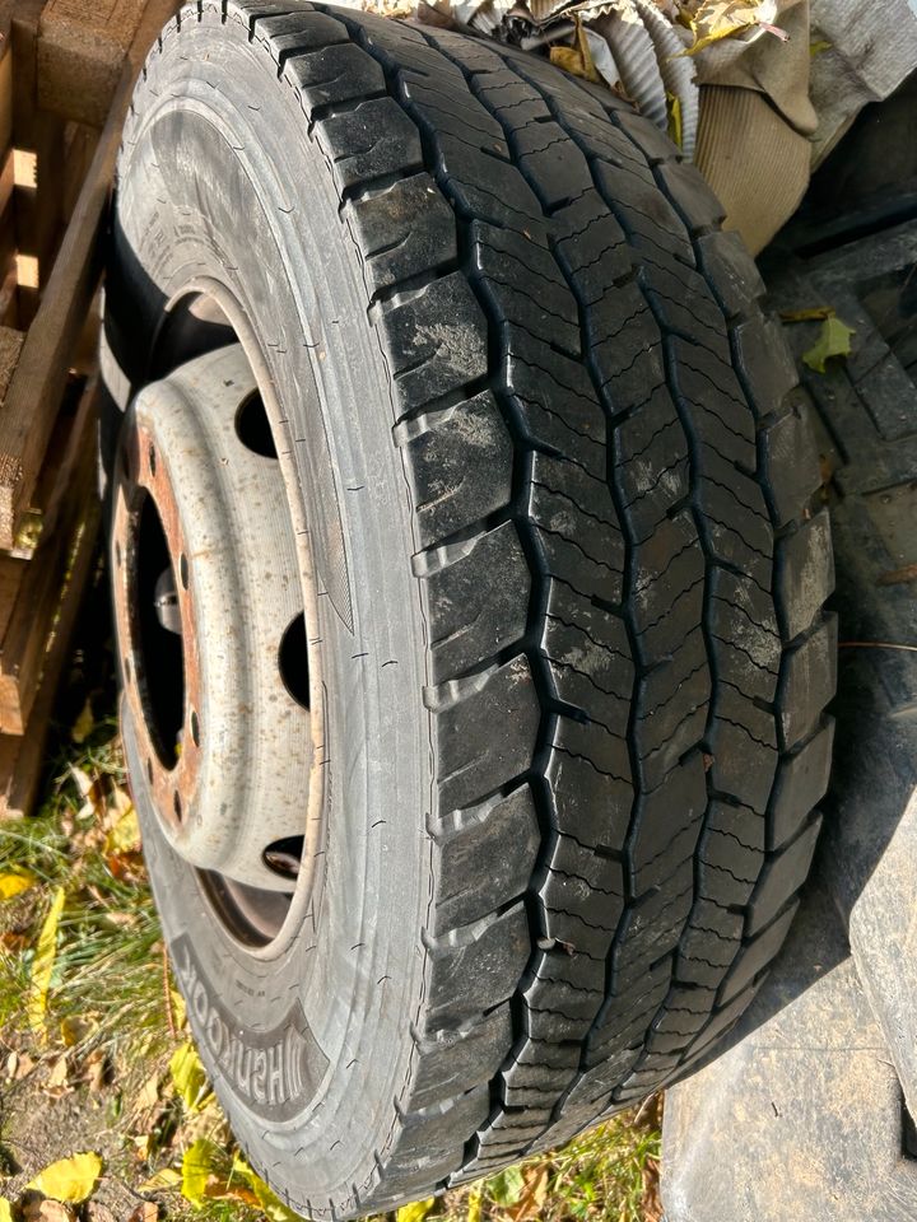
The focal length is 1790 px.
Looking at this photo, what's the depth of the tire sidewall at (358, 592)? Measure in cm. Roughly 109.8 centimetres from the viewpoint.
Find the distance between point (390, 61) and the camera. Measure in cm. 113.3 centimetres, roughly.
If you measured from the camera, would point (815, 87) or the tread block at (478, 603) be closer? Looks like the tread block at (478, 603).
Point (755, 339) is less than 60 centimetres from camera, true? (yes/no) no
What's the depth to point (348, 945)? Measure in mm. 1160 millimetres or so.
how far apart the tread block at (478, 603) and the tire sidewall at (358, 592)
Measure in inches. Approximately 3.5 inches.
